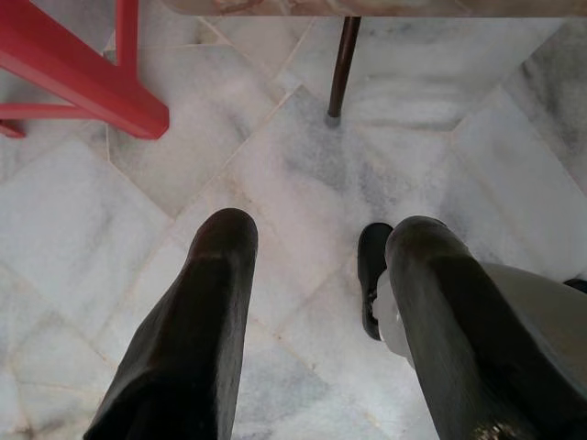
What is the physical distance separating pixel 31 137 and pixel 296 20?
542 mm

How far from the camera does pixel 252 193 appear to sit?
648mm

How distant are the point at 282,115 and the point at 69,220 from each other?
0.443 metres

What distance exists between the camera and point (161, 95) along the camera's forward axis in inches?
26.18

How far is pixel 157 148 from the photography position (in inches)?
26.18

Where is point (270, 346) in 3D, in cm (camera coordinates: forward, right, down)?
(64.1, -4.3, 22.7)

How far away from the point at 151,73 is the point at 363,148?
40.7 cm

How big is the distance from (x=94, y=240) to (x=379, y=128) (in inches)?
21.82

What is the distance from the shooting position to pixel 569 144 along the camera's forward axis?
0.606 m

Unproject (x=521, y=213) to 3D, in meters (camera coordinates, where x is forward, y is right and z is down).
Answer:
(0.611, 0.382, -0.005)

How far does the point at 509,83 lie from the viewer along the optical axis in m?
0.615

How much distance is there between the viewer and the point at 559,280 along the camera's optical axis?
0.604 meters

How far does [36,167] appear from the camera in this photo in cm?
69.1

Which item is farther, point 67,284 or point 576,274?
point 67,284

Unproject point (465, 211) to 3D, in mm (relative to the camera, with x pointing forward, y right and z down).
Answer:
(617, 289, -9)

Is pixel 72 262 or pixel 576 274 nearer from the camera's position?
pixel 576 274

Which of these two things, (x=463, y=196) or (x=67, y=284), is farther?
(x=67, y=284)

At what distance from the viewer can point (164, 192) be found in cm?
66.3

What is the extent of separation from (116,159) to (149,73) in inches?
6.65

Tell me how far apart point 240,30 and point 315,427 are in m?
0.710

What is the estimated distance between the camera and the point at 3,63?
0.401 metres
